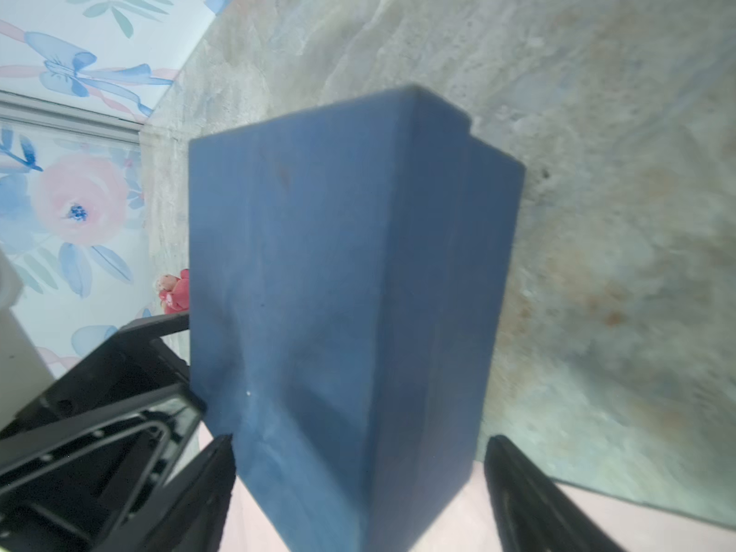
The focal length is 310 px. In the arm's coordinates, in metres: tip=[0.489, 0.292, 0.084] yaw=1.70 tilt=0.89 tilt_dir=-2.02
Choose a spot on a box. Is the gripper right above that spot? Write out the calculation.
Box: at (348, 286)
Where the gripper would land: (358, 453)
Error right in the picture ≈ 0.010 m, after correcting for the viewing angle (in raw pixels, the point is left of the landing spot)
Error up in the picture ≈ 0.049 m
Picture right, in the arm's axes = (cos(yaw), sin(yaw)) = (cos(1.70), sin(1.70)) = (-0.129, 0.992)
Picture up, in the arm's axes = (-sin(yaw), cos(yaw)) = (-0.992, -0.129)
Move = error right * picture right + error up * picture up = 0.010 * (-0.129, 0.992) + 0.049 * (-0.992, -0.129) = (-0.050, 0.004) m
New position = tip + move = (0.489, 0.292) + (-0.050, 0.004) = (0.439, 0.296) m
Distance to move = sqrt((-0.050)^2 + 0.004^2) = 0.050 m
Lined up (within 0.02 m)? 0.050 >= 0.02, so no
